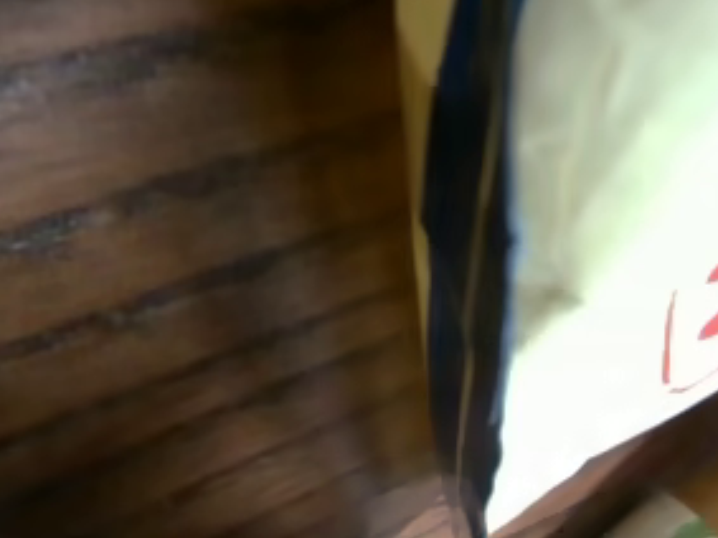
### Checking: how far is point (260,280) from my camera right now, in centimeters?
6.4 cm

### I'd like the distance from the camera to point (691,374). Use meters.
0.080 m

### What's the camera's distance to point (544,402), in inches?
2.7 in

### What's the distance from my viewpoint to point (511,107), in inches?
2.0 in

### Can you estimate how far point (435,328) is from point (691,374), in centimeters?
2.8 cm

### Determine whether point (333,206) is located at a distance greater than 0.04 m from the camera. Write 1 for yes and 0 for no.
1

